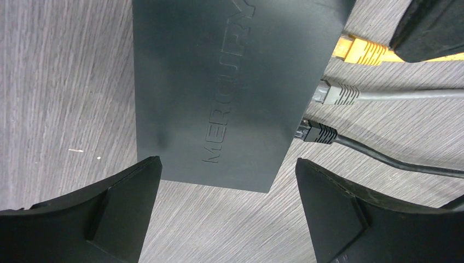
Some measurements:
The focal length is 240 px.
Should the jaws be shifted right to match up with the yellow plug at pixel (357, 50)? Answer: yes
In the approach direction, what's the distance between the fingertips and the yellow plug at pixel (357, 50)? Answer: Estimated 3.3 cm.
